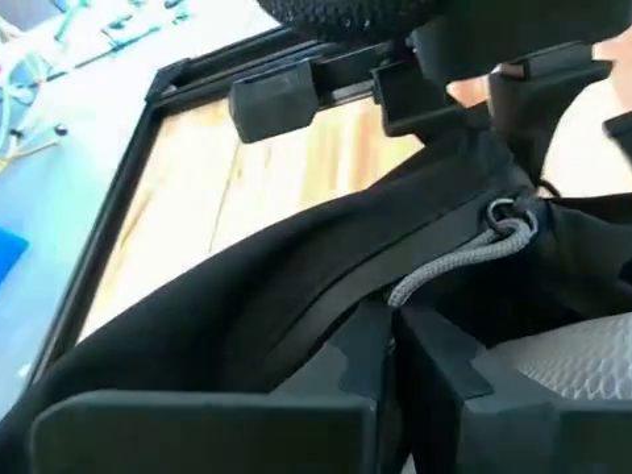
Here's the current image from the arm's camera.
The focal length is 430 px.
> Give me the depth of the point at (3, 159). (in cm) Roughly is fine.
approx. 282 centimeters
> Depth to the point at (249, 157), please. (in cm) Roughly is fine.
approx. 46 centimeters
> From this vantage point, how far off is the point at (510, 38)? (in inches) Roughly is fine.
approx. 3 inches
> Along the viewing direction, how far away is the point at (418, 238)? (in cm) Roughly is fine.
approx. 11 centimeters
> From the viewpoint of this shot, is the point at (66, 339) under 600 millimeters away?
yes
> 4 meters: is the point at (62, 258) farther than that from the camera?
no
